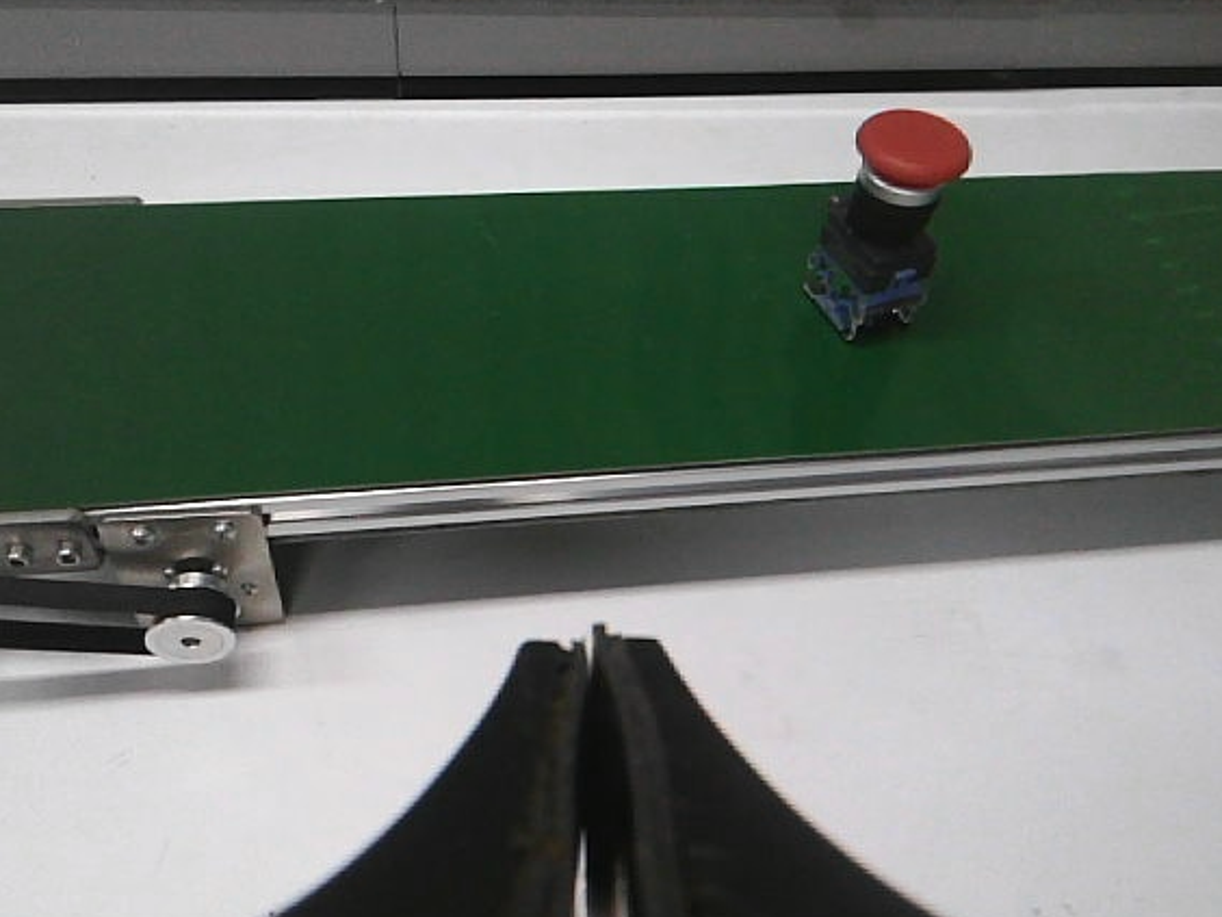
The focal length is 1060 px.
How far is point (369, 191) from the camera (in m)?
0.55
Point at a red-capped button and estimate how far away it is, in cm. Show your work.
Position in the image: (913, 150)
Opposite edges: (859, 148), (969, 148)
Size in pixels = 969 - 859 = 110 px
Real size: about 3.4 cm
Depth = focal length * real size / size in pixels = 1060 * 3.4 / 110 = 32.8 cm
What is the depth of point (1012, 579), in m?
0.42
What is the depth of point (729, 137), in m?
0.60
